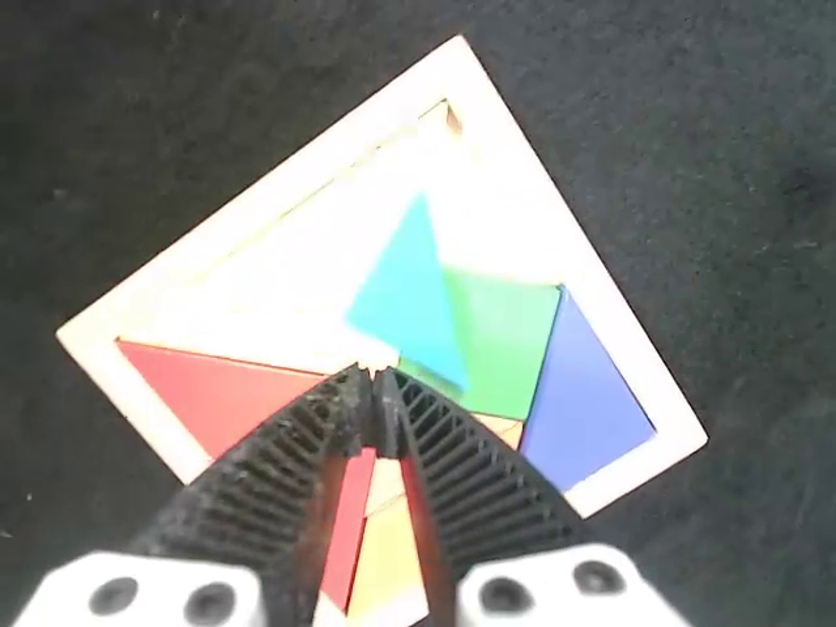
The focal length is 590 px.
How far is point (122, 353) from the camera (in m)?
0.155
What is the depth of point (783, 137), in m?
0.152
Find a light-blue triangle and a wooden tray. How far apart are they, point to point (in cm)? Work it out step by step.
Light-blue triangle: at (408, 294), depth ≈ 15.3 cm
Wooden tray: at (263, 196), depth ≈ 14.7 cm
Difference in the image plane ≈ 4.3 cm
Depth difference = 15.3 - 14.7 = 0.6 cm
Total distance = √(difference in the image plane² + depth difference²) = √(4.3² + 0.6²) = 4.3 cm
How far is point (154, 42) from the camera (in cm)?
13.9
